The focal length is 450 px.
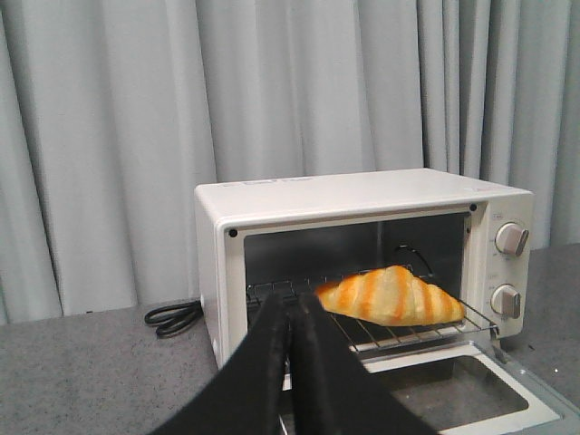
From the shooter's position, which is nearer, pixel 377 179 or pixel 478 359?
pixel 478 359

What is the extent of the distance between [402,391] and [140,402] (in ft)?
0.903

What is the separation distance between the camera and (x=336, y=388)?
7.2 centimetres

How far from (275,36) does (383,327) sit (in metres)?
0.466

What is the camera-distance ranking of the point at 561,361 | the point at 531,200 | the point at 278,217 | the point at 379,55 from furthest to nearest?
the point at 379,55
the point at 561,361
the point at 531,200
the point at 278,217

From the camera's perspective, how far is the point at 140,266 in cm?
71.2

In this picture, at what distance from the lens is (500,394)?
1.442 feet

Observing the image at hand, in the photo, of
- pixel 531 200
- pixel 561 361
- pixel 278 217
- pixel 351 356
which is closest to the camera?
pixel 351 356

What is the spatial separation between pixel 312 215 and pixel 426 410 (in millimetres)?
227

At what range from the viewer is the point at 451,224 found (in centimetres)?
53.5

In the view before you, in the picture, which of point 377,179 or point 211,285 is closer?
point 211,285

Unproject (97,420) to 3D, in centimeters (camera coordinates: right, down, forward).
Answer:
(-19.2, 22.1, 44.9)

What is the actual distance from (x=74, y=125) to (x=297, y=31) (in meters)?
0.368

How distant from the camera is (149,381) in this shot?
0.510 m

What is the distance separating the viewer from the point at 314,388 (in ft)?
0.239

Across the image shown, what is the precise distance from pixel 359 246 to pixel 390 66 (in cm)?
33.5

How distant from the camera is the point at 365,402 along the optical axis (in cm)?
6.8

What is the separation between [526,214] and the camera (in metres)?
0.500

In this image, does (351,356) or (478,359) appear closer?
(351,356)

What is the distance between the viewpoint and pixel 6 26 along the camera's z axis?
1.941ft

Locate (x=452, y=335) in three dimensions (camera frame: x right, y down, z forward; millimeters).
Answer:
(178, 149, 493)

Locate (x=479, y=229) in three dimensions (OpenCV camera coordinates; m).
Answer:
(0.209, 0.033, 0.497)

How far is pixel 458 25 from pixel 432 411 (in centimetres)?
63.8
